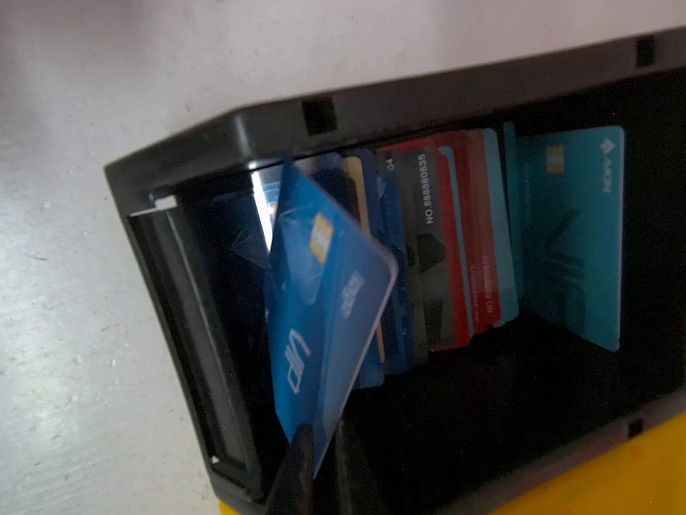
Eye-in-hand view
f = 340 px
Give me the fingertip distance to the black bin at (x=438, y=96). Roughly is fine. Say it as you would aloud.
Eighty-eight millimetres
